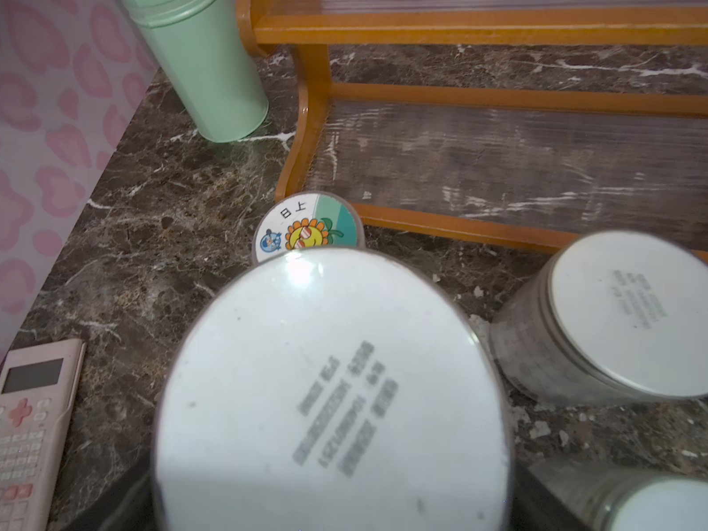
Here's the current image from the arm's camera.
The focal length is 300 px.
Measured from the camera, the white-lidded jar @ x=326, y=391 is 67 millimetres away.
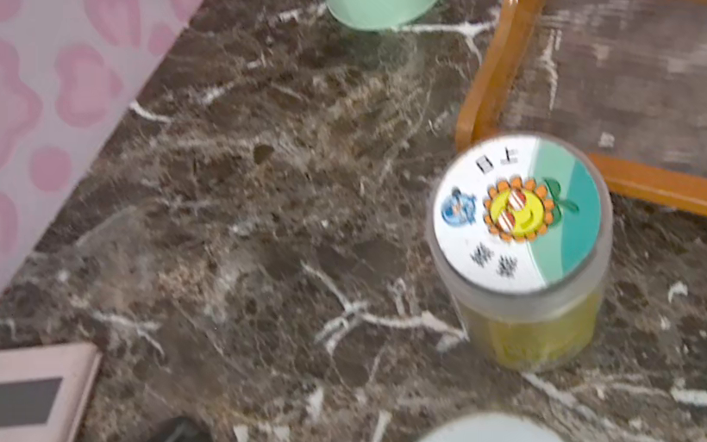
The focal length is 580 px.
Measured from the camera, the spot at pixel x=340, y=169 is 404 millimetres away.
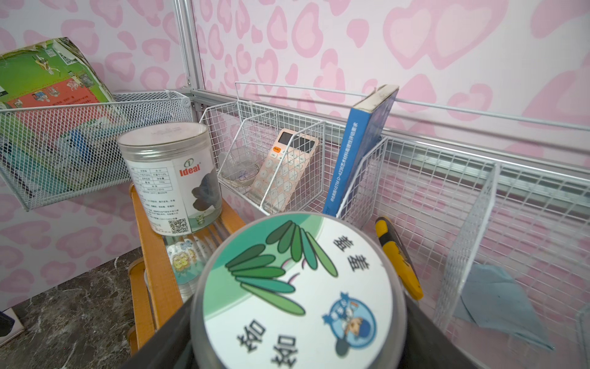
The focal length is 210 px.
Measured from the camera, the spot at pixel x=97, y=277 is 536 millimetres away.
